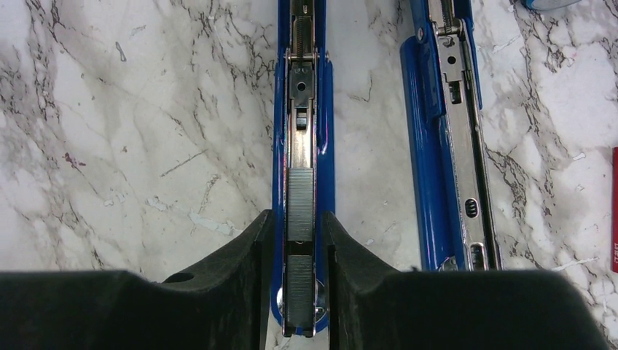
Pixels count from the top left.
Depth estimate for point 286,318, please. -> ~152 mm
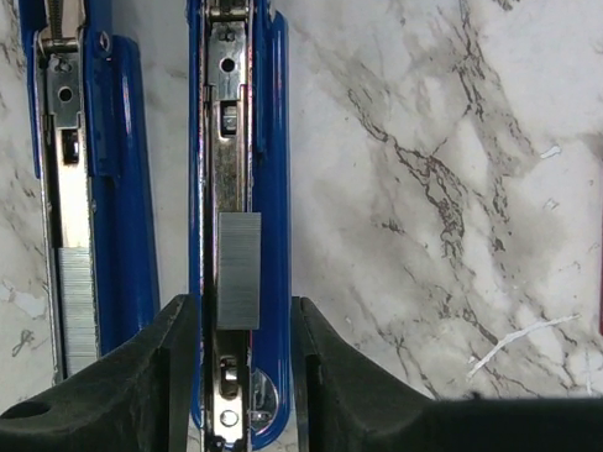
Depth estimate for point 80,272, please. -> ~163 mm
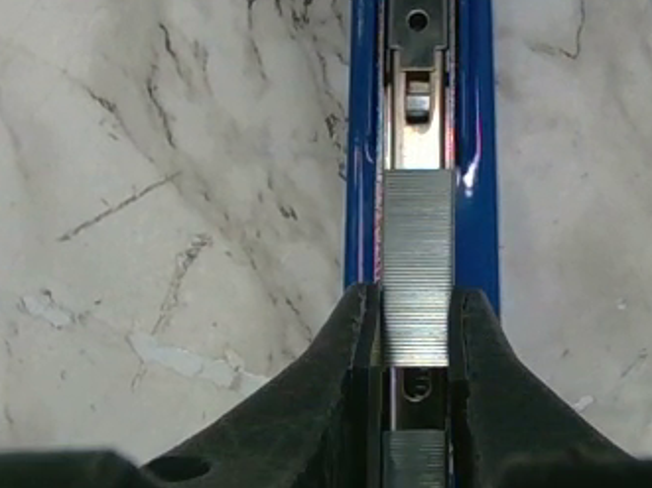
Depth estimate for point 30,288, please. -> ~211 mm
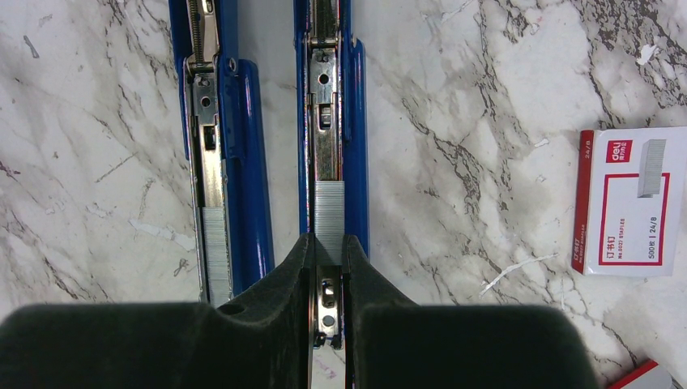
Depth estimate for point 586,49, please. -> ~158 mm
